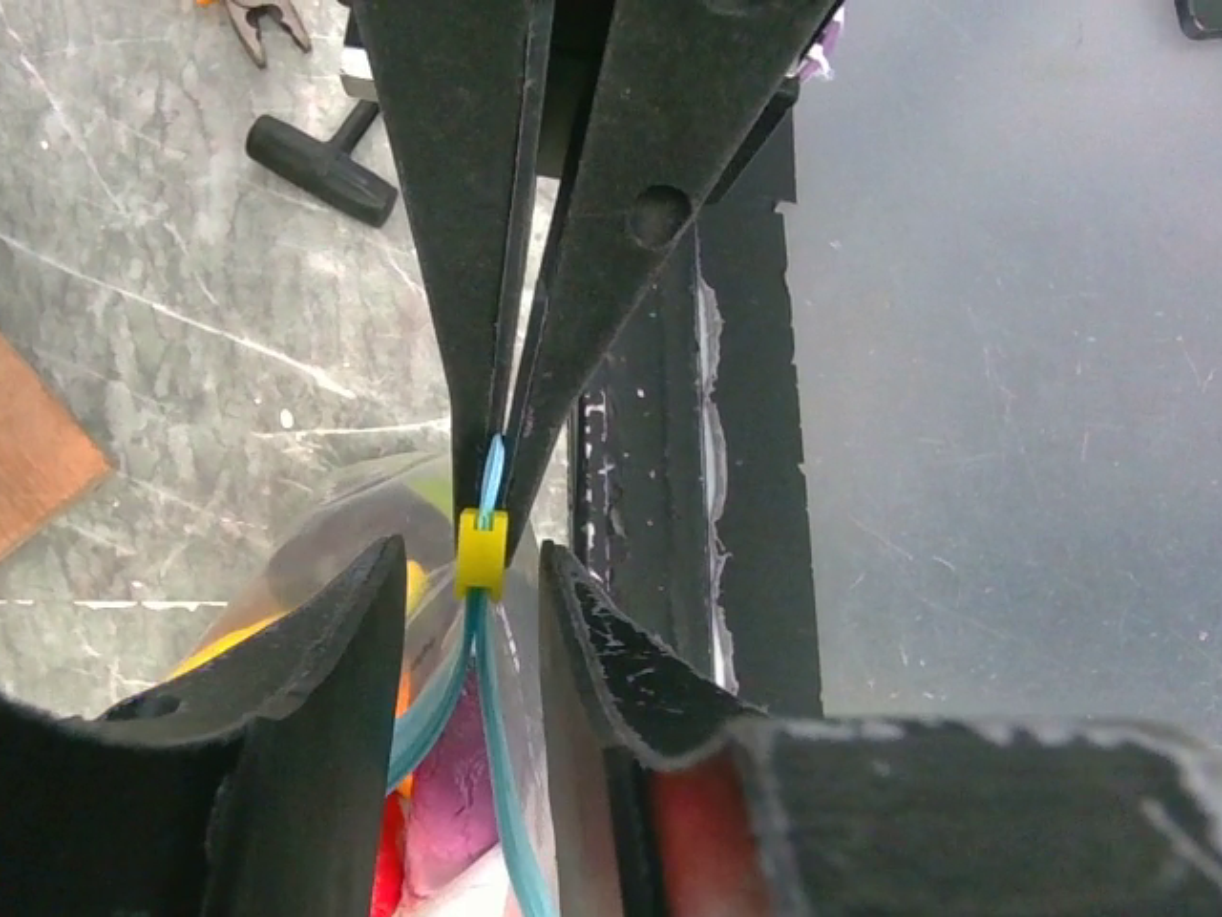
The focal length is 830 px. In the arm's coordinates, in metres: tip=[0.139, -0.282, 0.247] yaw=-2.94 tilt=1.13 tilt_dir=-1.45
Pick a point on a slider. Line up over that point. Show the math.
Slider: at (478, 554)
Going straight down, the gripper lands at: (473, 560)
Offset right in the image ≈ -0.001 m
Offset up in the image ≈ -0.001 m
Image right, in the arm's axes = (cos(yaw), sin(yaw)) = (cos(-2.94), sin(-2.94)) = (-0.980, -0.200)
Image up, in the arm's axes = (-sin(yaw), cos(yaw)) = (0.200, -0.980)
Move = offset right · image right + offset up · image up = -0.001 · (-0.980, -0.200) + (-0.001) · (0.200, -0.980) = (0.001, 0.001) m
Goal = tip + move = (0.139, -0.282) + (0.001, 0.001) = (0.140, -0.281) m
Distance to move = √(0.001² + 0.001²) = 0.001 m
Lined up before moving (within 0.02 m)? 0.001 < 0.02, so yes
